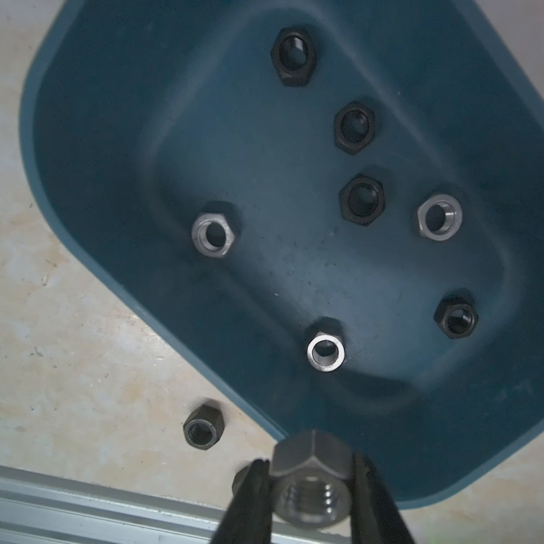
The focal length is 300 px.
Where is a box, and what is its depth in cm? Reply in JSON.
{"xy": [542, 236], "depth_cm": 15.1}
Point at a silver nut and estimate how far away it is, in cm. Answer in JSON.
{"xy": [309, 493], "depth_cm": 9.4}
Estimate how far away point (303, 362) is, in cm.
20.1
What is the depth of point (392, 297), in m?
0.195
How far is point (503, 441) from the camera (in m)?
0.144
